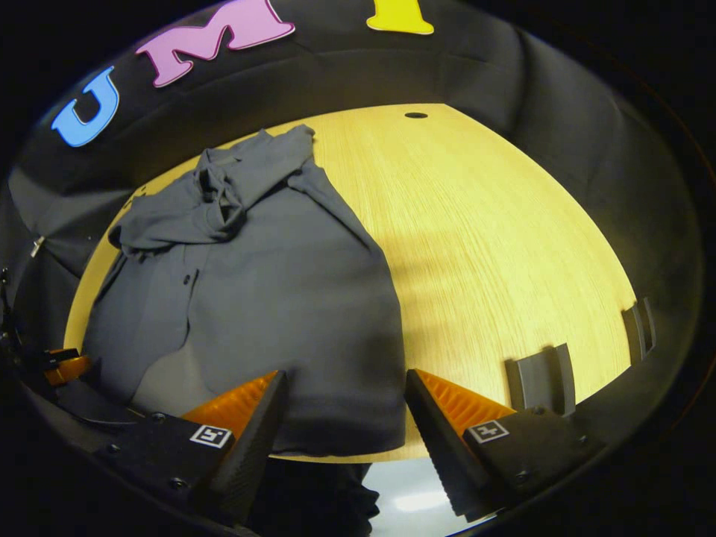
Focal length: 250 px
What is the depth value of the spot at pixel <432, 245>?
roughly 222 mm
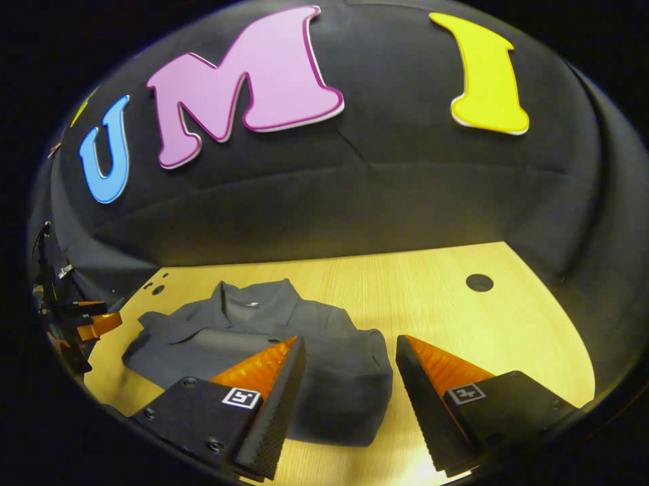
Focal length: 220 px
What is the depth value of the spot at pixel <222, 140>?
roughly 293 mm
